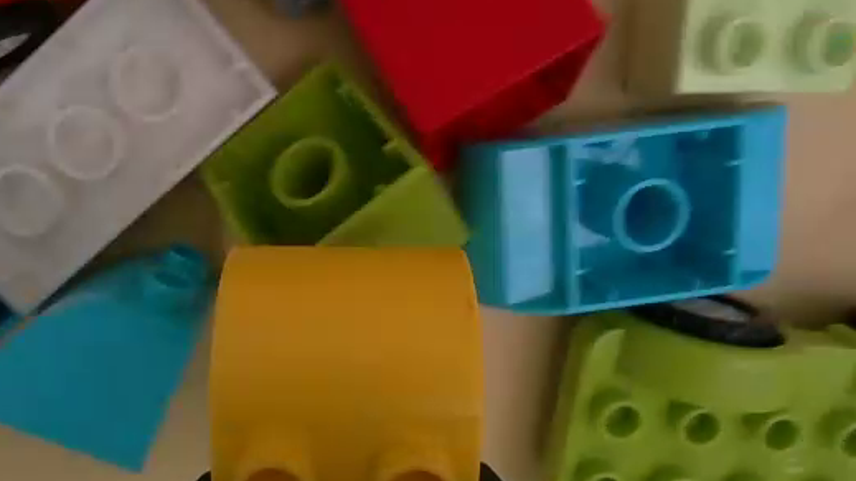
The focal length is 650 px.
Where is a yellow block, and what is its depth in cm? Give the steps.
Position in the image: (348, 350)
Opposite edges: (213, 452), (479, 452)
Size in pixels = 479 - 213 = 266 px
Actual size ~ 3.1 cm
Depth = focal length * actual size / size in pixels = 650 * 3.1 / 266 = 7.6 cm
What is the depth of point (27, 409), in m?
0.11
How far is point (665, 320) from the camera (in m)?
0.13
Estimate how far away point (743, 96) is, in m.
0.13
